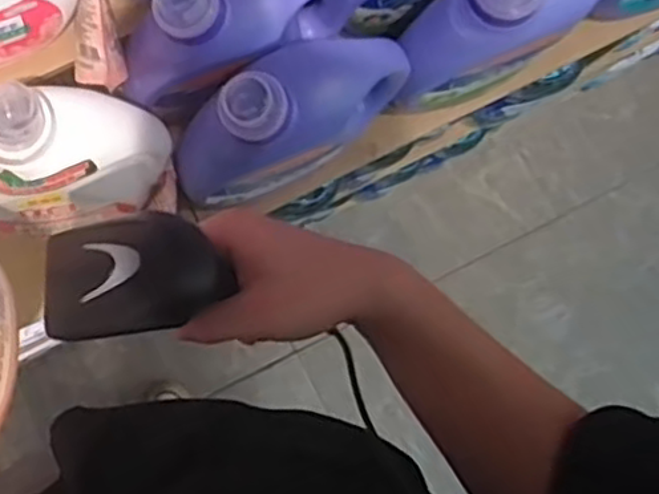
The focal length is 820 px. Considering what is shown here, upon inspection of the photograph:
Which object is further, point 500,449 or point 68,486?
point 68,486

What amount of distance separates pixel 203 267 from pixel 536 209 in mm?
1614

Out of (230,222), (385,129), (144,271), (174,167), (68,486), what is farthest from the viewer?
(385,129)

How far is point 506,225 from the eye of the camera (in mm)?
1950

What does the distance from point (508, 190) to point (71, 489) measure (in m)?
1.494

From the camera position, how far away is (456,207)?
1919 millimetres

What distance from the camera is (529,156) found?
6.498ft

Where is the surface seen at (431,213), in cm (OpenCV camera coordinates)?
(21.2, -7.9, 191.0)

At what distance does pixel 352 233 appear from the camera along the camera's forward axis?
1841 millimetres

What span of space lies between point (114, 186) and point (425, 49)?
33.4cm

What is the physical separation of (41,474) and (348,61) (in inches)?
19.16

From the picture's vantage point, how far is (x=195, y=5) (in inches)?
25.50

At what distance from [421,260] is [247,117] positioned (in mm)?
1301

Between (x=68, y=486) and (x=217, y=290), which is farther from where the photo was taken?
(x=68, y=486)

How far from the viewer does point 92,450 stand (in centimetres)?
63.2

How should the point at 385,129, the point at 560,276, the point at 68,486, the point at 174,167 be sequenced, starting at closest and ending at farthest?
the point at 68,486 < the point at 174,167 < the point at 385,129 < the point at 560,276

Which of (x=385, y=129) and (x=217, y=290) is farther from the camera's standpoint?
(x=385, y=129)

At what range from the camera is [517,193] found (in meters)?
1.967

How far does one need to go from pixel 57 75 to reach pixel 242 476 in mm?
438

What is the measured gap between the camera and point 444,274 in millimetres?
1952

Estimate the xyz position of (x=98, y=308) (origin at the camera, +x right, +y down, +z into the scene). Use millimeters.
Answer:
(-129, 36, 447)

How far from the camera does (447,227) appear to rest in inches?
75.64

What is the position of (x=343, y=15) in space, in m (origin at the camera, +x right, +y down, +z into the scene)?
(0.013, -0.244, 0.863)
